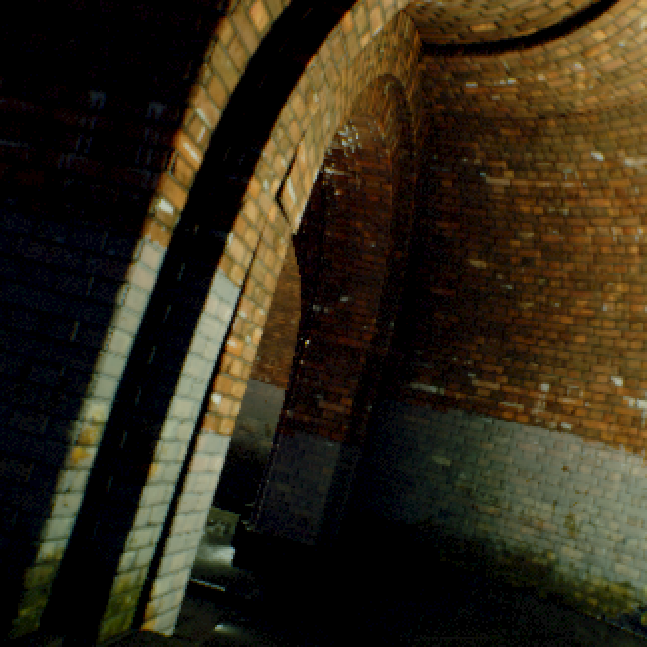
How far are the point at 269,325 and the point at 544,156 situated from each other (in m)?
7.93

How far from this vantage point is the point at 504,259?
668 cm

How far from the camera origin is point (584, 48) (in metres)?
4.38

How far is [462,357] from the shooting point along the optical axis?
6999 mm

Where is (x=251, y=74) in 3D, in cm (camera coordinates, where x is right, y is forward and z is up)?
(-30, 295, 109)

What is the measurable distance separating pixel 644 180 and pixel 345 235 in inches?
113

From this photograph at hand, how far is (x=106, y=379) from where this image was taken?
260cm

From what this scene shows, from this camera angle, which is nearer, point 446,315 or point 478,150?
point 478,150

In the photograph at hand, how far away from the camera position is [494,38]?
4757 mm

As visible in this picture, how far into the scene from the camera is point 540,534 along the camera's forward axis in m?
6.13

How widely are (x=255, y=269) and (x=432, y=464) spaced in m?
4.48

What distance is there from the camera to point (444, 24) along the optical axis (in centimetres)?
470

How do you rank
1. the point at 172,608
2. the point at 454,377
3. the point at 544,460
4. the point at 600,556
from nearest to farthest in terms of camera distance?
the point at 172,608 → the point at 600,556 → the point at 544,460 → the point at 454,377

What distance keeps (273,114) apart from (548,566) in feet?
16.9

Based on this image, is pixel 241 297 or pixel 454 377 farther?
pixel 454 377

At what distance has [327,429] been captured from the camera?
665cm

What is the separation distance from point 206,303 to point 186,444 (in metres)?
0.65

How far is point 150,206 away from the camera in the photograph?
8.62 ft

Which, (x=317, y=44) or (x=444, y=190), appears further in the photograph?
(x=444, y=190)

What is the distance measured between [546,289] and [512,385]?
108 cm

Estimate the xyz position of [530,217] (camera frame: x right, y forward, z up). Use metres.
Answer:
(2.10, 6.32, 1.06)

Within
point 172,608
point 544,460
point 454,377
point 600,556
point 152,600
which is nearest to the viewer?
point 152,600

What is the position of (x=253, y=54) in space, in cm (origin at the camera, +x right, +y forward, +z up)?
(-29, 290, 115)
